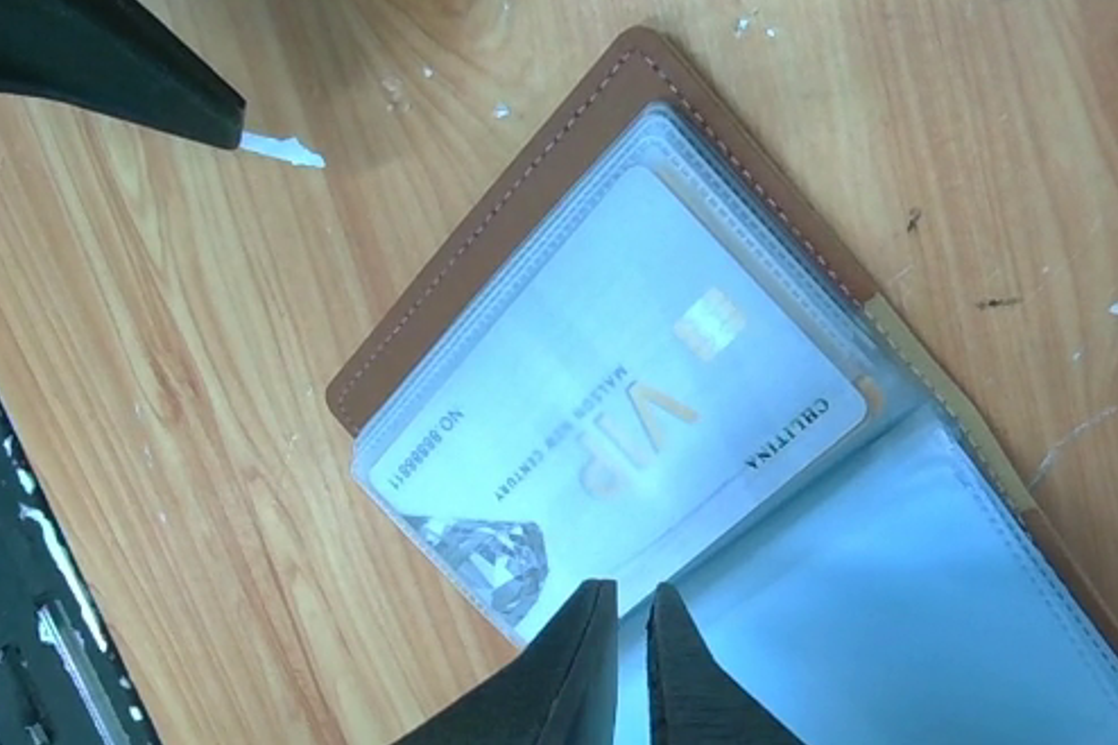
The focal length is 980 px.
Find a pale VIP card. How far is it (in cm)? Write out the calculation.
Location: (643, 397)
Edges: (497, 318), (717, 537)
Size in pixels = sqrt((717 - 497)^2 + (537 - 318)^2) = 310 px
Physical size: about 5.4 cm
Distance from the camera = focal length * physical size / size in pixels = 980 * 5.4 / 310 = 17.1 cm
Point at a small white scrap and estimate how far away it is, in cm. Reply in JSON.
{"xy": [277, 148], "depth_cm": 19.2}
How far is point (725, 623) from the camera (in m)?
0.175
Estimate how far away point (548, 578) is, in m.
0.187
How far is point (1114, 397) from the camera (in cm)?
15.2
